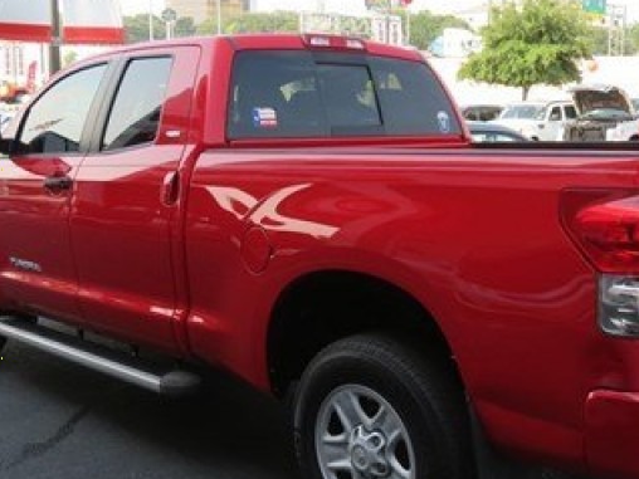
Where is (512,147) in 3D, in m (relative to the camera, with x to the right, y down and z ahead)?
(0.68, -0.32, 3.15)

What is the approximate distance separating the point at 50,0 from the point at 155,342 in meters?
13.0

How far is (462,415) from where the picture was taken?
304 cm

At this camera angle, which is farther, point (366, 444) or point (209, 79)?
point (209, 79)

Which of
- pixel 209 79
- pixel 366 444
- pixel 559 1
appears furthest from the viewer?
pixel 559 1

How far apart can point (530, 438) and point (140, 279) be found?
212cm

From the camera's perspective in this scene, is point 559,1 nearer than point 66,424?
No

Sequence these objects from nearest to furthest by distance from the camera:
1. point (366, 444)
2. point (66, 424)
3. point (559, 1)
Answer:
point (366, 444) < point (66, 424) < point (559, 1)

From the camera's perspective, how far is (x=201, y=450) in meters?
4.50

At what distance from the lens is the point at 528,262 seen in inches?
105

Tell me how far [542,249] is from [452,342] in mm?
485

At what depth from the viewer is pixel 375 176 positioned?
10.2ft

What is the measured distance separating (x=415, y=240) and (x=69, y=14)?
47.3ft

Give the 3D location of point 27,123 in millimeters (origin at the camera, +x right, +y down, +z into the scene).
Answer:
(-1700, -679, 5411)

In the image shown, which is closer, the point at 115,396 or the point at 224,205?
the point at 224,205

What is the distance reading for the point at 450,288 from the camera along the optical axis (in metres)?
2.88

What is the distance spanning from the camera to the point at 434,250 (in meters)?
2.91

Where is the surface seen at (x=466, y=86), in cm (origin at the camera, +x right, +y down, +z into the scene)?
(924, -967, 5644)

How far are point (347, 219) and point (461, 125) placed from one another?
2118 mm

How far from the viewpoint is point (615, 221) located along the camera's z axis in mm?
2476

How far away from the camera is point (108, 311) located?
4515 mm

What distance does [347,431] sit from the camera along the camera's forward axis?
3380 millimetres

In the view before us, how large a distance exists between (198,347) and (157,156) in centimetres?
87
